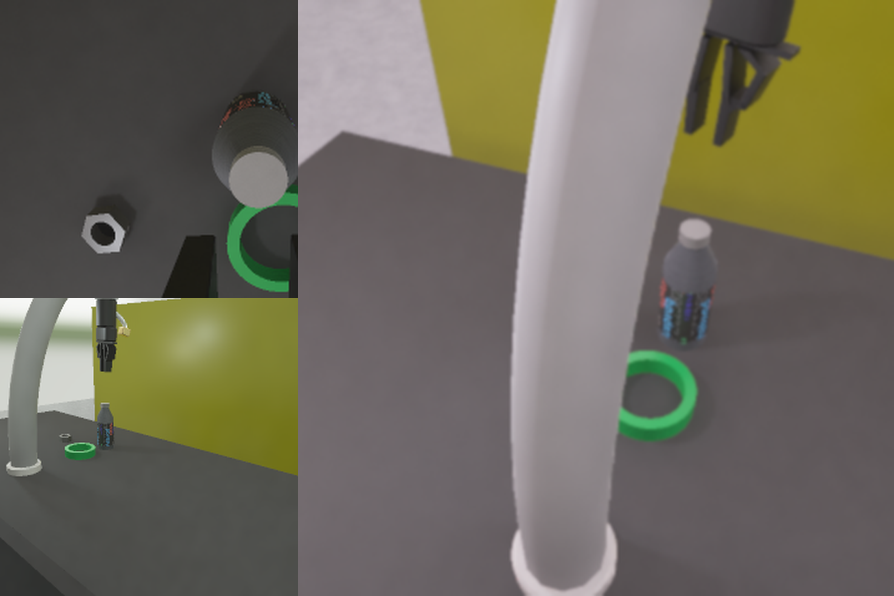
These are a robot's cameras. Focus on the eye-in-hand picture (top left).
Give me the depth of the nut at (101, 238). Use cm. 41.7 cm.
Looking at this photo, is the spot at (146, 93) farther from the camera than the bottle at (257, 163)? Yes.
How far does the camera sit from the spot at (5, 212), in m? 0.446 m.
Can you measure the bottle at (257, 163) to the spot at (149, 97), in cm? 18.2 cm.
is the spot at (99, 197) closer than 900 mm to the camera Yes.
